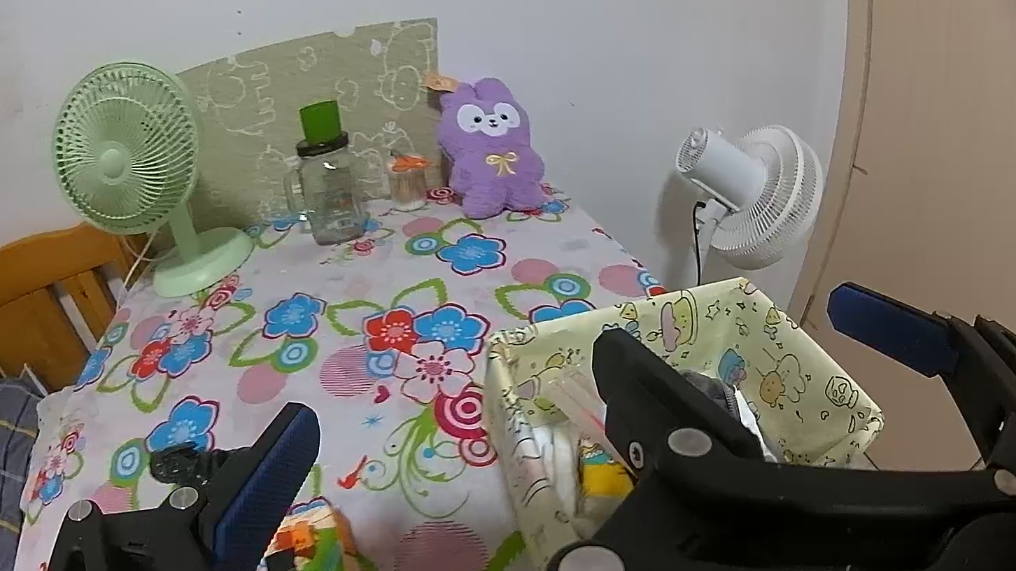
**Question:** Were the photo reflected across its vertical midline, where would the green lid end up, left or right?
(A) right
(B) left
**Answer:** (A) right

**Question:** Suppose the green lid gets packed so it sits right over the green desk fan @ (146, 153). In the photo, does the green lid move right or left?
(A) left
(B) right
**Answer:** (A) left

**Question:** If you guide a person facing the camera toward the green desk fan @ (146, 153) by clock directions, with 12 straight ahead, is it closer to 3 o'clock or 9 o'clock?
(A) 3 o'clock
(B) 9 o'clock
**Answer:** (A) 3 o'clock

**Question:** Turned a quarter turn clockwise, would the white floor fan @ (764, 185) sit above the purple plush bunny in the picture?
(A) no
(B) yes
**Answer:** (A) no

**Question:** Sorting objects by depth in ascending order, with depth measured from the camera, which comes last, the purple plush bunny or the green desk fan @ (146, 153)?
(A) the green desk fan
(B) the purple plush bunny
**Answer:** (B) the purple plush bunny

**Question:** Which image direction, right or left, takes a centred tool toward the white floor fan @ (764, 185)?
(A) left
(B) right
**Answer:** (B) right

